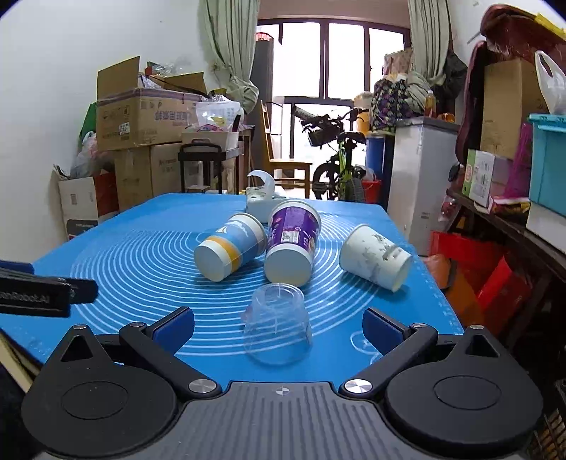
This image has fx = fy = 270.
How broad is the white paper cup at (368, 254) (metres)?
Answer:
Around 0.055 metres
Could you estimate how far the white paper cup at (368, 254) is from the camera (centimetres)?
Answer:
Around 30.1 centimetres
